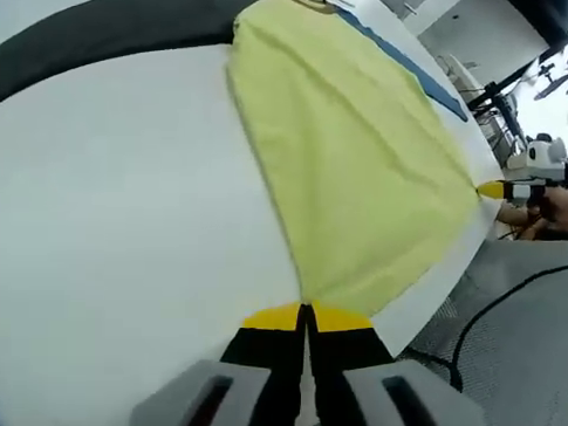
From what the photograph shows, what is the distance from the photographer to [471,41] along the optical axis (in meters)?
2.700

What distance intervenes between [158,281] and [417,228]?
0.662ft

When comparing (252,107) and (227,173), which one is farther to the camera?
(252,107)

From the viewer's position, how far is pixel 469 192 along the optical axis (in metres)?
0.298

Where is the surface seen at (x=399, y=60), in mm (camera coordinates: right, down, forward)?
(220, -295, 373)

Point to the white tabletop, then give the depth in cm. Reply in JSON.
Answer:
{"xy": [93, 206], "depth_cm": 9.4}

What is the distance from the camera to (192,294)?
0.105 m

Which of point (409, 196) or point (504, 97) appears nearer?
point (409, 196)

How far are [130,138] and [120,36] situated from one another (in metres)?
0.108

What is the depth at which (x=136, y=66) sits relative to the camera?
12.7cm

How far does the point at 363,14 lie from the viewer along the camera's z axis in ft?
1.388

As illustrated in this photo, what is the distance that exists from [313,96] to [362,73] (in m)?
0.116

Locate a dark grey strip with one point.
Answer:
(68, 38)

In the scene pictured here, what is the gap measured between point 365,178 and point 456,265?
0.149 meters

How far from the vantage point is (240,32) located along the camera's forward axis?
0.572 feet

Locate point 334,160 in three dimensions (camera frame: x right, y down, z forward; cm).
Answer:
(3.6, -3.8, 17.5)

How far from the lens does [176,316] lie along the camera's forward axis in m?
0.098

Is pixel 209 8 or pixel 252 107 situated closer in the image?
pixel 252 107

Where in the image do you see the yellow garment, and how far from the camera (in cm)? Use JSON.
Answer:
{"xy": [343, 153], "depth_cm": 18.2}

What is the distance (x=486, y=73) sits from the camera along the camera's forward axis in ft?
9.100
